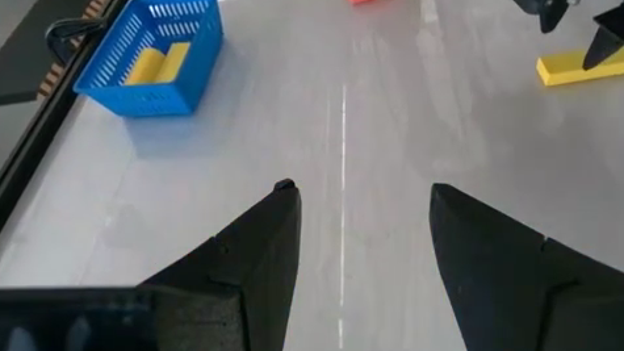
Placing a thin print of this photo face down on a lightbox and looking down through the paper, which side would the yellow block near (558, 67) appear on: left or right?
Answer:
left
Taking rightward in the camera view as positive, is the sideways position of the yellow block near (558, 67) minus that of the gripper positive or negative?
Answer:
positive
